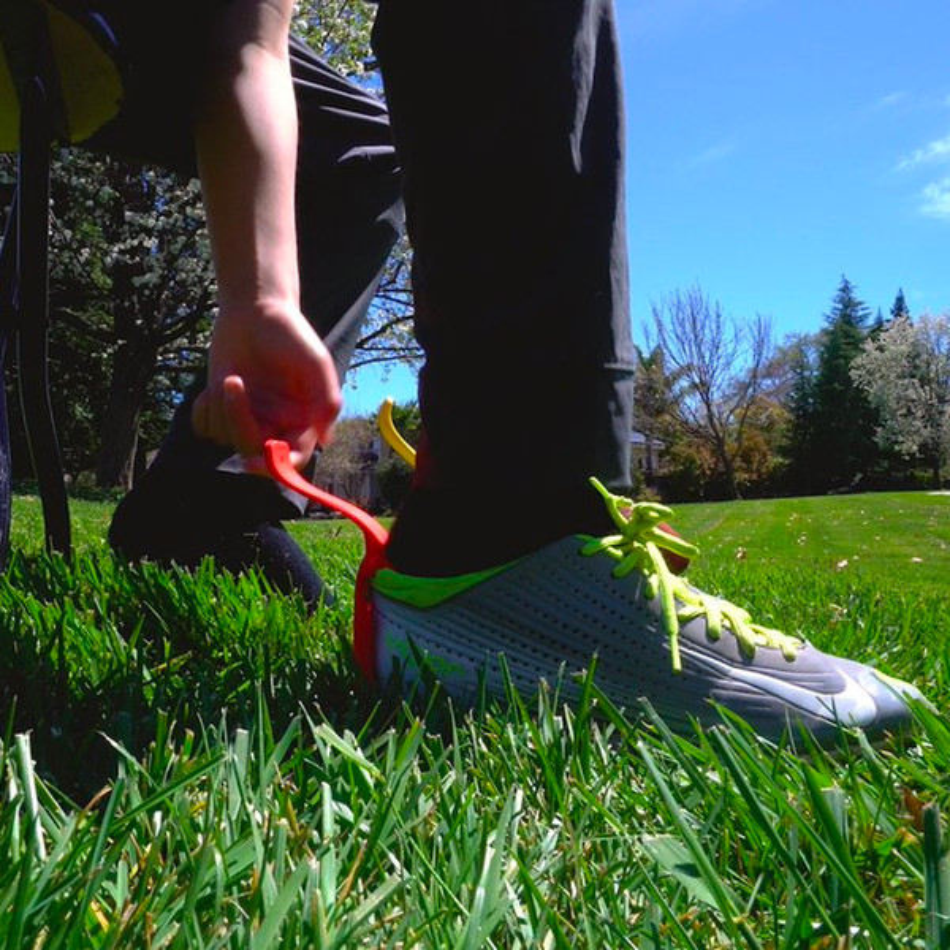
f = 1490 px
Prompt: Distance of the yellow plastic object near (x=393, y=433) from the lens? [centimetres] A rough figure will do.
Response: 89 centimetres

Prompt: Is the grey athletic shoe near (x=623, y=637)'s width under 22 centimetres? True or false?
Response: true

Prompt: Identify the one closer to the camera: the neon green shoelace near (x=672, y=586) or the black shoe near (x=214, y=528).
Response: the neon green shoelace

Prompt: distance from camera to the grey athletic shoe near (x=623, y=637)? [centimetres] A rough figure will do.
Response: 77 centimetres

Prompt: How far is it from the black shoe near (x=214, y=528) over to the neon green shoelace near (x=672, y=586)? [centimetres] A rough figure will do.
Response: 41 centimetres

